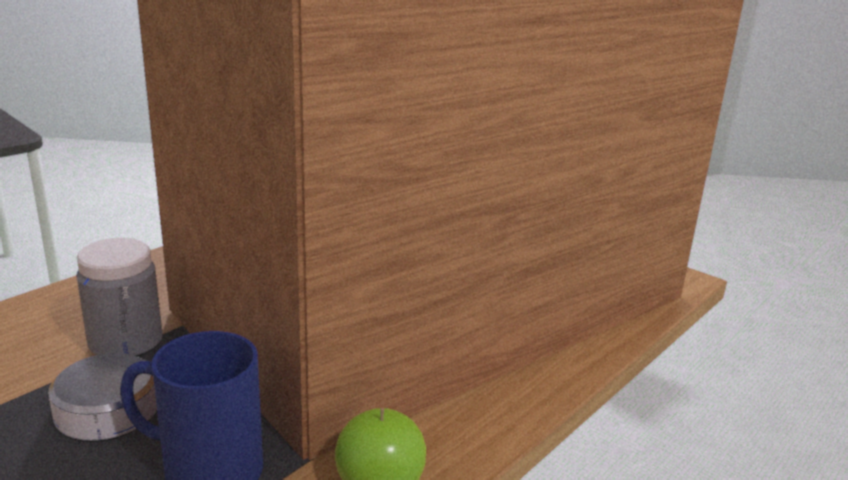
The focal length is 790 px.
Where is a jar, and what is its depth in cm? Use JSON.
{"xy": [119, 296], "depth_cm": 72.2}
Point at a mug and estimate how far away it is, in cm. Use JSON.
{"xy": [203, 415], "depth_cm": 56.0}
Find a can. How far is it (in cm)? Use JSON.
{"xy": [98, 398], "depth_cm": 64.4}
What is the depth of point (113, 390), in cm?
65.5
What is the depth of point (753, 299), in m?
2.283
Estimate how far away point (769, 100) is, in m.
3.106
